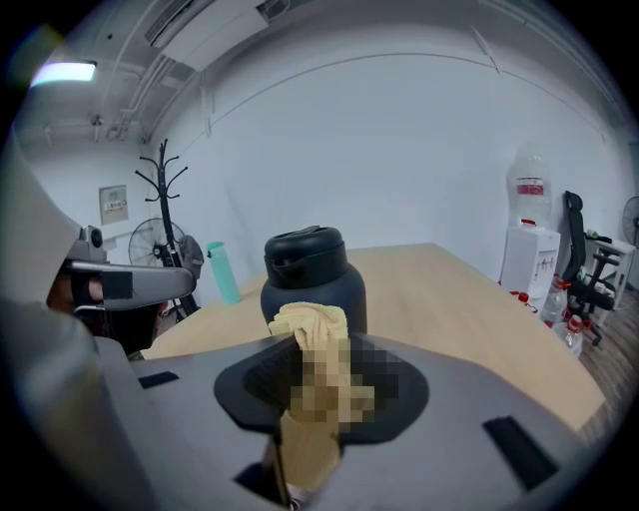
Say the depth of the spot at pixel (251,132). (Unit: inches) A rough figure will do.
41 in
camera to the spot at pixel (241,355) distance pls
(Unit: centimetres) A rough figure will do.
6 cm
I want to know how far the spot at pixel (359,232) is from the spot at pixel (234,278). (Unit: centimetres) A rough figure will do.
81 cm
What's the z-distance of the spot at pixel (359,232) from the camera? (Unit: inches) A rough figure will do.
40 in
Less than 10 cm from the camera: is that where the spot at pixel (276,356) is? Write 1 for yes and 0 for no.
1
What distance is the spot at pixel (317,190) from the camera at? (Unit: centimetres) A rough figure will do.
103 cm
